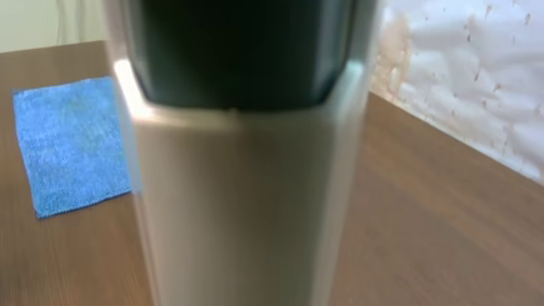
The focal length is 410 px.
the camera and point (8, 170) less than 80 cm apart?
Yes.

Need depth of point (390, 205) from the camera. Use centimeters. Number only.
42

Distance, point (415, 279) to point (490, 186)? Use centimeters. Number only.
18

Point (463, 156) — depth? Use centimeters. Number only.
51

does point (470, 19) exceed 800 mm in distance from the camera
No.

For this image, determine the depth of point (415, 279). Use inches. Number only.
13

